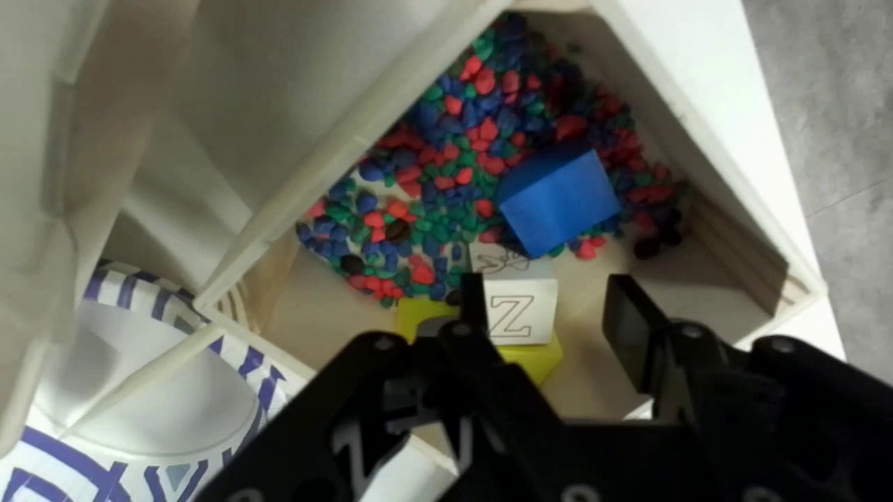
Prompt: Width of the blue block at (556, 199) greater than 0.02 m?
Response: yes

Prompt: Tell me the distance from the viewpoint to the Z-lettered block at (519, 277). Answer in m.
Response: In camera coordinates, the Z-lettered block at (519, 277) has a depth of 0.178 m.

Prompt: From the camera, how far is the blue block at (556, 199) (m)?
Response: The camera depth at the blue block at (556, 199) is 0.173 m.

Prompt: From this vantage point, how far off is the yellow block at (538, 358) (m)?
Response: The z-distance from the camera to the yellow block at (538, 358) is 0.196 m.

